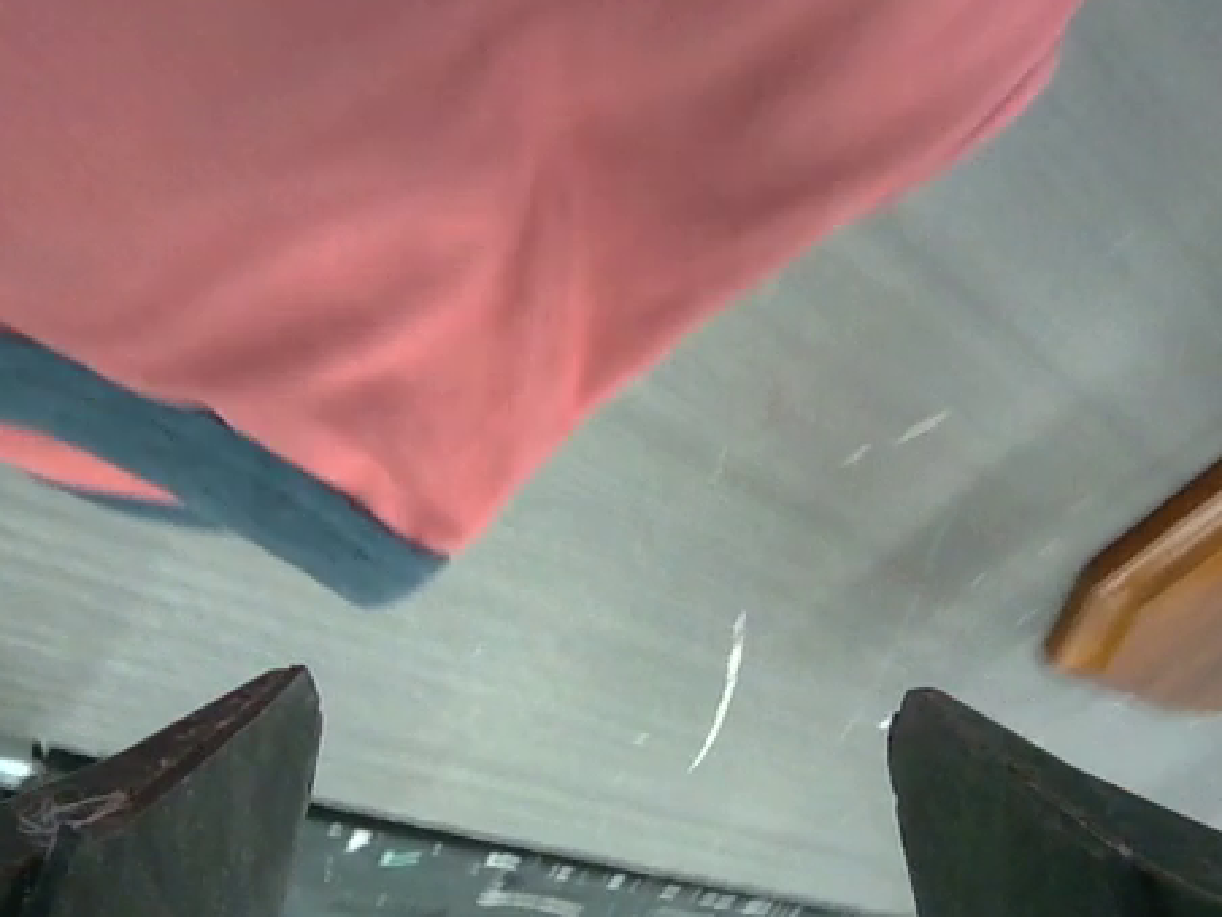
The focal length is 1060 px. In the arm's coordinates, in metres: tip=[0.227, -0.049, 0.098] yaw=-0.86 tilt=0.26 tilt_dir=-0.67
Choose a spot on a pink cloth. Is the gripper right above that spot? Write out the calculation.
Pink cloth: at (366, 190)
Where the gripper would land: (492, 331)
Offset right in the image: about -0.019 m
Offset up in the image: about 0.033 m
Image right, in the arm's axes = (cos(yaw), sin(yaw)) = (cos(-0.86), sin(-0.86)) = (0.652, -0.758)
Image up, in the arm's axes = (-sin(yaw), cos(yaw)) = (0.758, 0.652)
Move = offset right * image right + offset up * image up = -0.019 * (0.652, -0.758) + 0.033 * (0.758, 0.652) = (0.013, 0.036) m
Goal = tip + move = (0.227, -0.049) + (0.013, 0.036) = (0.240, -0.013) m
Distance to move = sqrt(0.013^2 + 0.036^2) = 0.038 m
Lined up (within 0.02 m)? 0.038 >= 0.02, so no
